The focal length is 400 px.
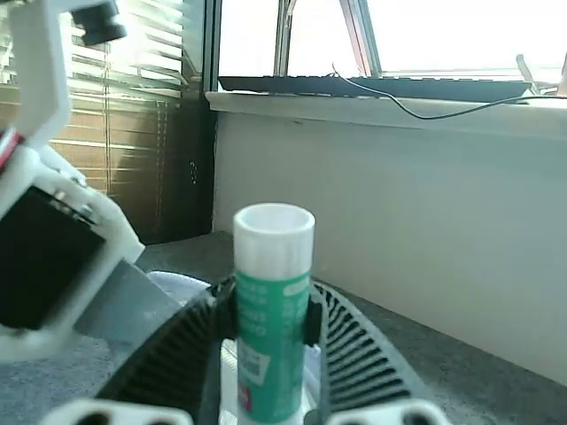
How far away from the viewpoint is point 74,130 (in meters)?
0.62

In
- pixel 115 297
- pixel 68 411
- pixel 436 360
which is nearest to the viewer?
pixel 68 411

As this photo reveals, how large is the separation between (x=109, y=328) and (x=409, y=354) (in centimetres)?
36.7

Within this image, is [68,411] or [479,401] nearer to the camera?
[68,411]

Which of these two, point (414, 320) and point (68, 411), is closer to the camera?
point (68, 411)

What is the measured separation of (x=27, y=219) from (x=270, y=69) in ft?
2.57

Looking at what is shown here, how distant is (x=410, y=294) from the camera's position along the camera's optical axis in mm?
506

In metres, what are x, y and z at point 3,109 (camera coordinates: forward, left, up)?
(0.556, 0.406, 0.145)

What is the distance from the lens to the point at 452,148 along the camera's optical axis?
17.53 inches

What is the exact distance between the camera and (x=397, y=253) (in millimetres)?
512

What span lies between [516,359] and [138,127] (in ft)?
2.11

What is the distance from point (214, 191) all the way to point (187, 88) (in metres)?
0.20

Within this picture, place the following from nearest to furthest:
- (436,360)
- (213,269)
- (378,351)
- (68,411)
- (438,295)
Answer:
(68,411)
(378,351)
(436,360)
(438,295)
(213,269)

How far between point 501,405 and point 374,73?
81.6 cm

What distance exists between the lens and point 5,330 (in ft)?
0.35

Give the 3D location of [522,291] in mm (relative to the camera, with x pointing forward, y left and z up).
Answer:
(415, -237, -82)

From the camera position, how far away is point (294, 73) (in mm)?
875

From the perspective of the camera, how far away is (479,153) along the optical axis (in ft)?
1.40

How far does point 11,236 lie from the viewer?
0.10 meters

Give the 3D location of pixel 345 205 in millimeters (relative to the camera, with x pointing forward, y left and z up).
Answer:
(560, -74, 10)

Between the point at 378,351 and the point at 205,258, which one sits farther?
the point at 205,258

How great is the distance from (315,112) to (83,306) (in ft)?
1.51

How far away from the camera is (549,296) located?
0.40m
